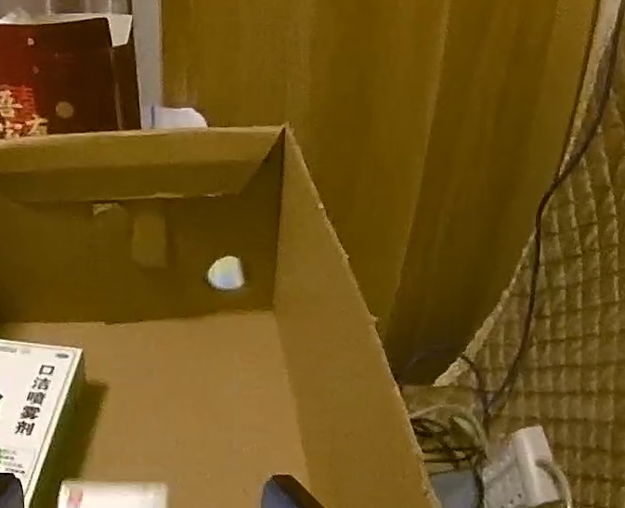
Prompt: Distance between the spot at pixel (354, 69) and the spot at pixel (5, 149) please
1: 45.3 centimeters 2: 25.6 centimeters 3: 14.4 centimeters
Response: 1

Prompt: Distance between the spot at pixel (361, 200) and the spot at pixel (406, 323) please
1: 46.4 centimeters 2: 21.7 centimeters 3: 10.2 centimeters
Response: 2

Prompt: Distance between the spot at pixel (281, 427) and the spot at pixel (222, 220) please
1: 6.3 centimeters 2: 11.9 centimeters
Response: 2

Prompt: Does the camera see the spot at pixel (354, 69) from a shorter distance than the spot at pixel (222, 220)?
1: No 2: Yes
Response: 1

